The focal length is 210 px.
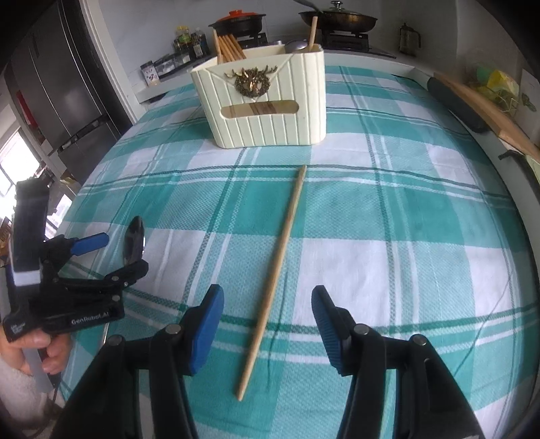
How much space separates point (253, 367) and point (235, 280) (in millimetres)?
75

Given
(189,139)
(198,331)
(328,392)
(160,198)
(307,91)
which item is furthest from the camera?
(189,139)

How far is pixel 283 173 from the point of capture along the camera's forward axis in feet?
0.755

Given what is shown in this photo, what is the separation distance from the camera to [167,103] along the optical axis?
507 mm

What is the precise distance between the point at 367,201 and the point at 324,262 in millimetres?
83

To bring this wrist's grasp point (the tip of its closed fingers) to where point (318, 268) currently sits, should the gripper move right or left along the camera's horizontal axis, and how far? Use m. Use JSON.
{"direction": "right", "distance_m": 0.041}

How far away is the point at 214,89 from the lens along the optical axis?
0.647 ft

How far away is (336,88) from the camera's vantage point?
35.8 centimetres

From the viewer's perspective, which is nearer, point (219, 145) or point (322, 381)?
point (322, 381)

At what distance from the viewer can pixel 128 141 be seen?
40.5cm

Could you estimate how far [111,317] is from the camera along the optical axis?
118 mm

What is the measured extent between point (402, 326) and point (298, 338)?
3.30 inches

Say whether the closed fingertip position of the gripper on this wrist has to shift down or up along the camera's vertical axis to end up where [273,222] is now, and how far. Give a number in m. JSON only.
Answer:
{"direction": "up", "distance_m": 0.047}

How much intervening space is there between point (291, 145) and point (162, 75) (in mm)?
829

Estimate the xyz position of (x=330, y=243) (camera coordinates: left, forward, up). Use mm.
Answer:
(-55, 175, -8)

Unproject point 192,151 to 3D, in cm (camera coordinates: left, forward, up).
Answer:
(11.6, 29.3, 12.8)

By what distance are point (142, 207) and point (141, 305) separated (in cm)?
14.1

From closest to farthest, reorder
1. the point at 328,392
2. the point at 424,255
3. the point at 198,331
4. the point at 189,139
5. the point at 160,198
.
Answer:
1. the point at 198,331
2. the point at 328,392
3. the point at 424,255
4. the point at 160,198
5. the point at 189,139

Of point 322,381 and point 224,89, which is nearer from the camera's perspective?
point 322,381

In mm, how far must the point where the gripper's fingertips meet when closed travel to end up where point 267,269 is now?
43

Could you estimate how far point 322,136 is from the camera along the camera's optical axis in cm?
24.9

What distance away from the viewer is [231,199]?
0.730 ft

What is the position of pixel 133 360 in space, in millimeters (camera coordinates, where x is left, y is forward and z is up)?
(55, 60, -52)

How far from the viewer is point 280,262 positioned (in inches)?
6.66

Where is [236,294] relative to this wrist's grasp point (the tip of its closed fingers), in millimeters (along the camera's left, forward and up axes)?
(26, 35, -13)

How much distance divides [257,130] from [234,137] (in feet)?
0.117

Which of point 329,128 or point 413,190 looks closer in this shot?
point 413,190
